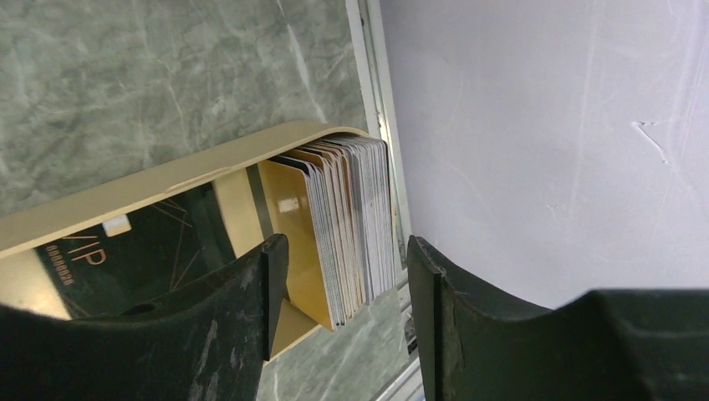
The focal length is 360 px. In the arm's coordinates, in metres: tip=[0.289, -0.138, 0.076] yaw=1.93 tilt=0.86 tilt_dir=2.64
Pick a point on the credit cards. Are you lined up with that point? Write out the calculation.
Credit cards: pixel (351, 221)
Going straight down, the gripper lands at: (325, 232)
Gap right in the image ≈ 0.013 m
Gap up in the image ≈ 0.001 m
Image right, in the arm's axes = (cos(yaw), sin(yaw)) = (cos(1.93), sin(1.93)) = (-0.352, 0.936)
Image up, in the arm's axes = (-sin(yaw), cos(yaw)) = (-0.936, -0.352)
Move = gap right × image right + gap up × image up = 0.013 × (-0.352, 0.936) + 0.001 × (-0.936, -0.352) = (-0.006, 0.012) m
Goal = tip + move = (0.289, -0.138) + (-0.006, 0.012) = (0.283, -0.126) m
Distance to move = √((-0.006)² + 0.012²) = 0.013 m
Lined up (within 0.02 m)? 0.013 < 0.02, so yes
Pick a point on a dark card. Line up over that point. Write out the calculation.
Dark card: pixel (135, 250)
Going straight down, the gripper lands at: (325, 232)
Gap right in the image ≈ -0.065 m
Gap up in the image ≈ -0.006 m
Image right, in the arm's axes = (cos(yaw), sin(yaw)) = (cos(1.93), sin(1.93)) = (-0.352, 0.936)
Image up, in the arm's axes = (-sin(yaw), cos(yaw)) = (-0.936, -0.352)
Move = gap right × image right + gap up × image up = -0.065 × (-0.352, 0.936) + (-0.006) × (-0.936, -0.352) = (0.028, -0.059) m
Goal = tip + move = (0.289, -0.138) + (0.028, -0.059) = (0.317, -0.197) m
Distance to move = √(0.028² + (-0.059)²) = 0.065 m
Already lined up (within 0.02 m)? 0.065 ≥ 0.02, so no
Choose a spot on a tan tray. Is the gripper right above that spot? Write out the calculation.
Tan tray: pixel (167, 189)
Going straight down, the gripper lands at: (325, 232)
Gap right in the image ≈ -0.056 m
Gap up in the image ≈ 0.028 m
Image right, in the arm's axes = (cos(yaw), sin(yaw)) = (cos(1.93), sin(1.93)) = (-0.352, 0.936)
Image up, in the arm's axes = (-sin(yaw), cos(yaw)) = (-0.936, -0.352)
Move = gap right × image right + gap up × image up = -0.056 × (-0.352, 0.936) + 0.028 × (-0.936, -0.352) = (-0.006, -0.062) m
Goal = tip + move = (0.289, -0.138) + (-0.006, -0.062) = (0.283, -0.200) m
Distance to move = √((-0.006)² + (-0.062)²) = 0.062 m
Lined up (within 0.02 m)? 0.062 ≥ 0.02, so no
